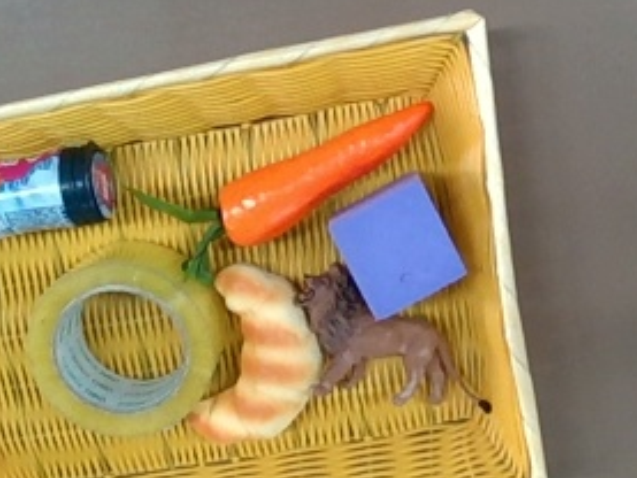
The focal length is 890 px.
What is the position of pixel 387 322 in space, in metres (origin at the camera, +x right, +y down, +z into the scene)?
(0.043, 0.051, 0.548)

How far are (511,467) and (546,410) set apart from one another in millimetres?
55

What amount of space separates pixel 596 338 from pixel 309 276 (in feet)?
0.62

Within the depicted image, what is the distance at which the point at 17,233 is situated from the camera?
1.793 feet

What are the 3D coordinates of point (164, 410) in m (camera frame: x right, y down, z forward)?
(-0.093, 0.104, 0.551)

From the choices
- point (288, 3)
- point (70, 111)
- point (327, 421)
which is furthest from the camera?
point (327, 421)

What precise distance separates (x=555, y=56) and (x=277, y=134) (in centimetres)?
17.8

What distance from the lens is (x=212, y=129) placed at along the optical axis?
560 mm

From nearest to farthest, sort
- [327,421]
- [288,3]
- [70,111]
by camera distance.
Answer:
[70,111]
[288,3]
[327,421]

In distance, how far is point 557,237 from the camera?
55.5 cm

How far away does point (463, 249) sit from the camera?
541 millimetres

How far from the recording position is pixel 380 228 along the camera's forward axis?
19.91 inches

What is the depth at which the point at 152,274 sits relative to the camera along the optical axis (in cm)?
53.1

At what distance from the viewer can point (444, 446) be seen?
0.57 m

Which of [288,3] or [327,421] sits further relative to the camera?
[327,421]

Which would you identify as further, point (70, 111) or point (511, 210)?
point (511, 210)

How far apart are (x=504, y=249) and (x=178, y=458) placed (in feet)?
0.88

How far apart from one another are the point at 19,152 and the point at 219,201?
0.402 feet

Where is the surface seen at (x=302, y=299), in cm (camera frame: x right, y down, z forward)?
(-0.9, 3.7, 55.5)

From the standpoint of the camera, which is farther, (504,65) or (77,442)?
(77,442)

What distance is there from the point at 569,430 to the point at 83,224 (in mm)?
335

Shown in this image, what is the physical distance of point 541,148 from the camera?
54.5cm

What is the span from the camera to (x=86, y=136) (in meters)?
0.55
